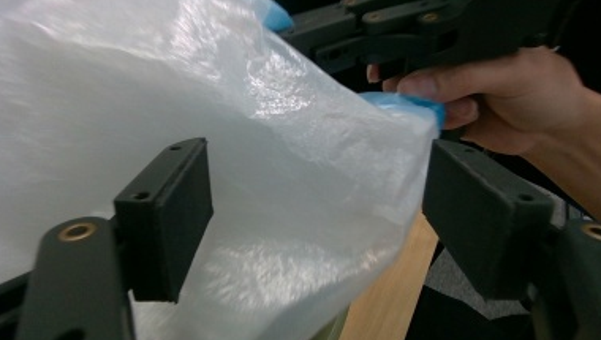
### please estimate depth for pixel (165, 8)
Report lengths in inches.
6.0 inches.

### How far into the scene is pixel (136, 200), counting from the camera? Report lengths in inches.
2.8 inches.

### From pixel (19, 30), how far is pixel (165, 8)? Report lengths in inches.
2.3 inches.

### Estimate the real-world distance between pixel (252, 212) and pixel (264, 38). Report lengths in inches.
3.0 inches.

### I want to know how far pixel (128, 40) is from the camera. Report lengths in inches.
5.7 inches.

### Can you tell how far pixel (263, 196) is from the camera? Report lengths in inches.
5.9 inches.

